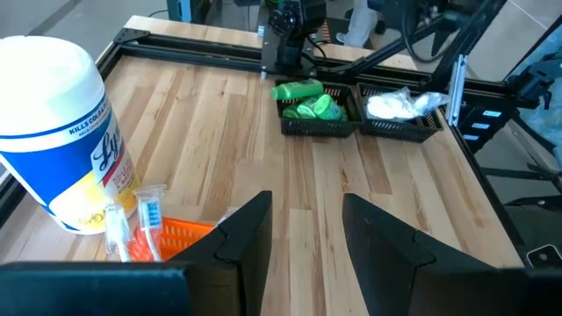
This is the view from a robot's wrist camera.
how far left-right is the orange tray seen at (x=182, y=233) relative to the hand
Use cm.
left by 13.0
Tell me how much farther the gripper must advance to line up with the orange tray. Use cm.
18.8
